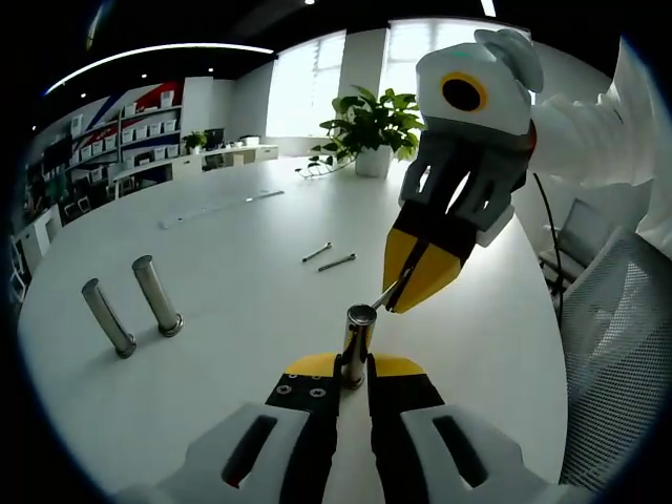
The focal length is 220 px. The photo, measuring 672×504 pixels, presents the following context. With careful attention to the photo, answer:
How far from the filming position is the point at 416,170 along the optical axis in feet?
0.473

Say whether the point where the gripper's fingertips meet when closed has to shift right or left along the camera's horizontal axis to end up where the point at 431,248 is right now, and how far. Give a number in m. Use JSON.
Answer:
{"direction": "right", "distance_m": 0.044}

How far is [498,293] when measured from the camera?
0.750 ft

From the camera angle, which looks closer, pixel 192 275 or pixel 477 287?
pixel 192 275

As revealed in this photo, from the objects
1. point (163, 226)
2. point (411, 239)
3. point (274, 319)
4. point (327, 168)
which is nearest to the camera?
point (411, 239)

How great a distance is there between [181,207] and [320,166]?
0.594 metres

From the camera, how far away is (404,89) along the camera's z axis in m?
1.975

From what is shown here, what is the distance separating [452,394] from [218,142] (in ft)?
12.984

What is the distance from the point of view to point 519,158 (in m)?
0.103

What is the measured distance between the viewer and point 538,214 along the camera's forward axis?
5.232ft

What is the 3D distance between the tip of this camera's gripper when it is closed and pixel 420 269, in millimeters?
64

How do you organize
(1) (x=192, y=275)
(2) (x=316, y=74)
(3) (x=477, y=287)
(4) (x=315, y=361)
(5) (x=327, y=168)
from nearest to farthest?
(4) (x=315, y=361) → (1) (x=192, y=275) → (3) (x=477, y=287) → (5) (x=327, y=168) → (2) (x=316, y=74)

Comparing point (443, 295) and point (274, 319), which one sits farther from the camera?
point (443, 295)

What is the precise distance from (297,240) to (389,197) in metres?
0.331

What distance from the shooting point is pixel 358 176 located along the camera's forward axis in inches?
30.36

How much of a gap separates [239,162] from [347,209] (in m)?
3.430

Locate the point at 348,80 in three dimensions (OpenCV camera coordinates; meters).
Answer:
(-0.020, -2.319, 2.248)

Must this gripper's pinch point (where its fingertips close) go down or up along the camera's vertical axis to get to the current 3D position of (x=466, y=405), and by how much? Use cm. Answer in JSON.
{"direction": "down", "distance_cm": 4.3}

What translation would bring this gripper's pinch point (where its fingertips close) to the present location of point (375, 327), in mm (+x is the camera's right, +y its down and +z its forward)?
(18, -1, 59)

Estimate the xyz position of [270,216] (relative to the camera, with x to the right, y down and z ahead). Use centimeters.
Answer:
(-13.5, -6.8, 35.8)

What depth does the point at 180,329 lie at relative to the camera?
137 mm

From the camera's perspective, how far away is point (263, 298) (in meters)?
0.188

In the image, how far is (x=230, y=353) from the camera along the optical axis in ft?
0.435

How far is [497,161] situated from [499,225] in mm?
45

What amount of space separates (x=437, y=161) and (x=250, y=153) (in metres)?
3.431

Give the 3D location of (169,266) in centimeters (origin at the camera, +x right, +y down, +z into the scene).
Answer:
(-21.9, 1.2, 20.5)

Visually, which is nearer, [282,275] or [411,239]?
[411,239]
